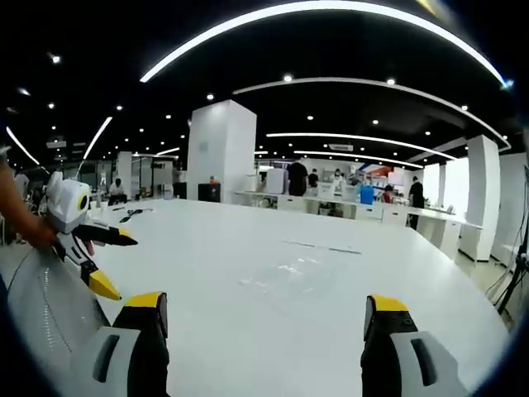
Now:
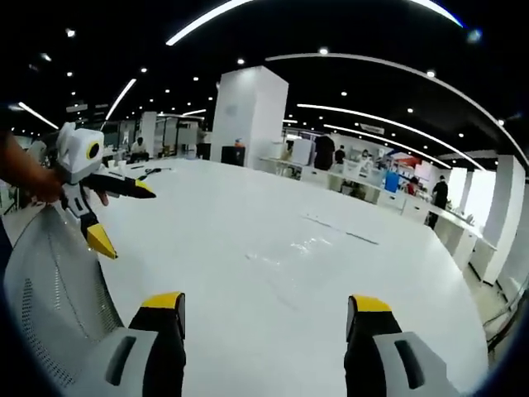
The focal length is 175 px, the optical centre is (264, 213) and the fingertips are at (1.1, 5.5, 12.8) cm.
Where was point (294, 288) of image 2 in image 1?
[290, 304]
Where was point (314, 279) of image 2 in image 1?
[307, 293]
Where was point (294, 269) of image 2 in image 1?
[286, 288]
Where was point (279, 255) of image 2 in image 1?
[269, 278]
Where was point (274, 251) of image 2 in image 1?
[264, 275]
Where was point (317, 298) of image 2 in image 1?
[314, 310]
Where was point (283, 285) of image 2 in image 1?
[279, 303]
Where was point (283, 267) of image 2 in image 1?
[274, 288]
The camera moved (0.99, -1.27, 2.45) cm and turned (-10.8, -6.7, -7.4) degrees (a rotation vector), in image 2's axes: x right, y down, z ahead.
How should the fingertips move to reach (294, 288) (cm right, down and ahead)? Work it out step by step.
In image 1: (290, 304)
Lens distortion: too large to triangulate
Depth ≈ 28.3 cm
Right of the camera ≈ 5.2 cm
Down from the camera ≈ 13.1 cm
Offset = (right, down, depth) − fingertips = (5.2, 13.1, 28.3) − (1.1, 5.5, 12.8) = (4.1, 7.6, 15.5) cm
Between the fingers? no
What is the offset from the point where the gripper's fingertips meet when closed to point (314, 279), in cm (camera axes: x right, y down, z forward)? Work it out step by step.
In image 1: (307, 293)
Lens distortion: too large to triangulate
Depth ≈ 31.0 cm
Right of the camera ≈ 9.6 cm
Down from the camera ≈ 12.7 cm
Offset = (right, down, depth) − fingertips = (9.6, 12.7, 31.0) − (1.1, 5.5, 12.8) = (8.5, 7.2, 18.2) cm
Between the fingers? no
